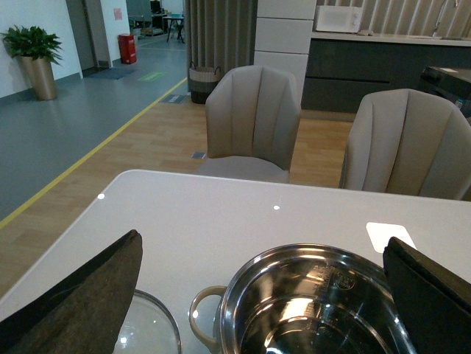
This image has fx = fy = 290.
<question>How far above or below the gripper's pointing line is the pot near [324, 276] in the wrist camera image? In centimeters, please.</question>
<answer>down 23.3 centimetres</answer>
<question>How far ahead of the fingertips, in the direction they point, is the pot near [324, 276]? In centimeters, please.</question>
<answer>19.4 centimetres</answer>
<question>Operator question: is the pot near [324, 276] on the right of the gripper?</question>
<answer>yes</answer>
